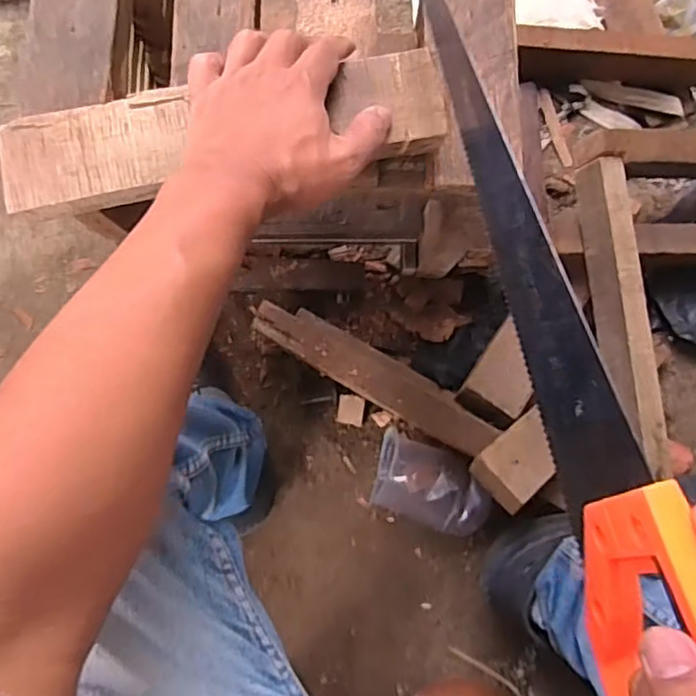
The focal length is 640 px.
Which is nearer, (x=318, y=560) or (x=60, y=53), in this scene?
(x=60, y=53)

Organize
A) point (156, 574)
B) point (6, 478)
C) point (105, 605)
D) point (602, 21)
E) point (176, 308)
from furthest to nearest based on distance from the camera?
point (602, 21), point (156, 574), point (176, 308), point (105, 605), point (6, 478)

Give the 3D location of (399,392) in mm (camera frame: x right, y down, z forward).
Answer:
(55, 43, 698)

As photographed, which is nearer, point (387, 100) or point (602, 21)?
point (387, 100)

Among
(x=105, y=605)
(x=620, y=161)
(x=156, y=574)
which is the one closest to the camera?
(x=105, y=605)

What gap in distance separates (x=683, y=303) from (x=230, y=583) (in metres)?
0.633

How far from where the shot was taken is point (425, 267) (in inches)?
29.65

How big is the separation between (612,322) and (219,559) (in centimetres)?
47.1

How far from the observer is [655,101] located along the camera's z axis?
0.794 metres

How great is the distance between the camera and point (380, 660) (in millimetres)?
781

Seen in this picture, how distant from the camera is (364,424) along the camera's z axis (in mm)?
810

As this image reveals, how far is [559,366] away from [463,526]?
467mm

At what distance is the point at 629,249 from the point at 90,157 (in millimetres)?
519

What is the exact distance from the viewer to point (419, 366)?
783 mm

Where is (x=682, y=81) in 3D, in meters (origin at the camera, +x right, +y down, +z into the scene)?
(0.435, -0.350, 0.800)

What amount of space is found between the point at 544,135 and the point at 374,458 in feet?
1.522

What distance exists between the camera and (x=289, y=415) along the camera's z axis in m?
0.805

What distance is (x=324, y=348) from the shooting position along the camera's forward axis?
70.6cm

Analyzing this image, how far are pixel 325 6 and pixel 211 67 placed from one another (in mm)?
110

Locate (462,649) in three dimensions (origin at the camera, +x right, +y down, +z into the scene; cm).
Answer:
(13.0, 33.8, 78.0)

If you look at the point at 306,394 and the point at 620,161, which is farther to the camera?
the point at 306,394

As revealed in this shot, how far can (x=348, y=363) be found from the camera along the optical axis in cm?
70.3

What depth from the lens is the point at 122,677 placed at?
0.313m
